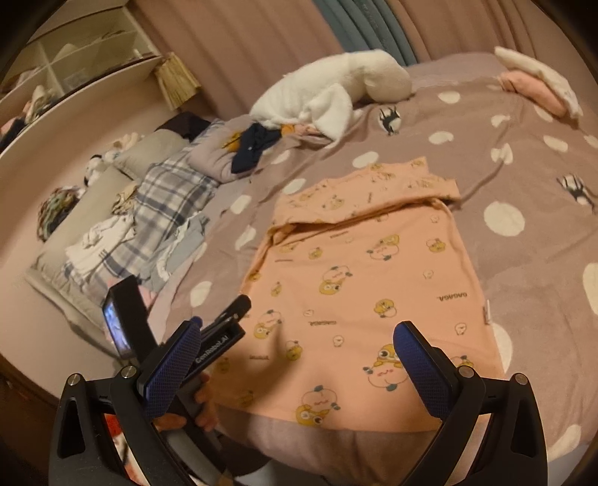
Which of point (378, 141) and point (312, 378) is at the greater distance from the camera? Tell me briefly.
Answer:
For point (378, 141) versus point (312, 378), the deeper object is point (378, 141).
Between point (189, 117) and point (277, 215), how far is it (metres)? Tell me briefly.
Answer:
The direct distance between point (277, 215) and point (189, 117) works out to 1.279 meters.
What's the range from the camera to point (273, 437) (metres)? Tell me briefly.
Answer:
Point (273, 437) sits 0.197 meters from the camera.
